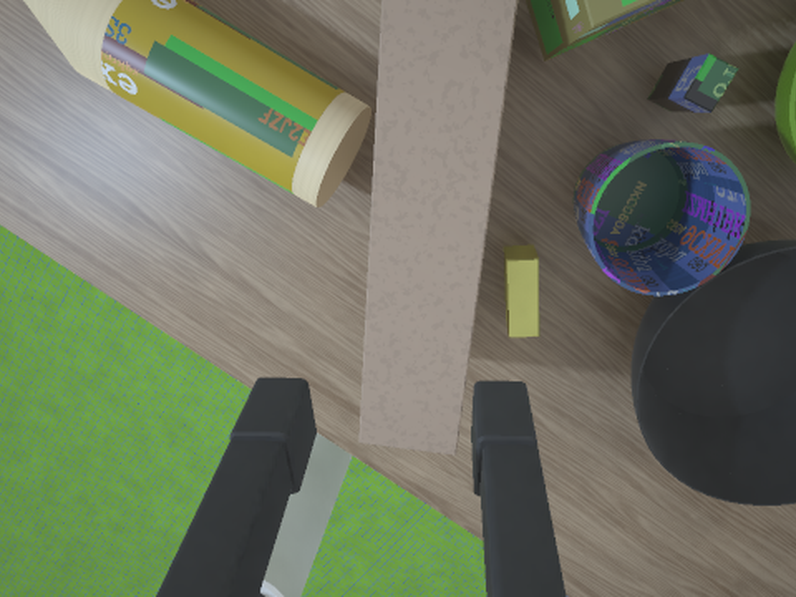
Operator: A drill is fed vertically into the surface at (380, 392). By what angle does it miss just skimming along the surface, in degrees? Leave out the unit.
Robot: 90
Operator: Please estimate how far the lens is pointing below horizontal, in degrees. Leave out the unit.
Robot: 68
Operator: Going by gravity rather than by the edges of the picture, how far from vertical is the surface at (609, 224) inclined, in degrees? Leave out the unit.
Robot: 90
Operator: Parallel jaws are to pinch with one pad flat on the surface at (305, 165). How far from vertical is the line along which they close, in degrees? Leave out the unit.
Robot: 12
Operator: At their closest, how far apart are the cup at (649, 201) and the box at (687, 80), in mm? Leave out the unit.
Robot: 16
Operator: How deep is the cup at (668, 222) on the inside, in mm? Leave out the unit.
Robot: 74
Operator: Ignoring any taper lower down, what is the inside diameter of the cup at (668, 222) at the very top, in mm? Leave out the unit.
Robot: 72
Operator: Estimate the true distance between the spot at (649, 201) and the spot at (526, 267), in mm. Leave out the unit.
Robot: 90
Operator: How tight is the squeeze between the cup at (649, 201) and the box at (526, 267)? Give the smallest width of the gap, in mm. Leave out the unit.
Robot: 28
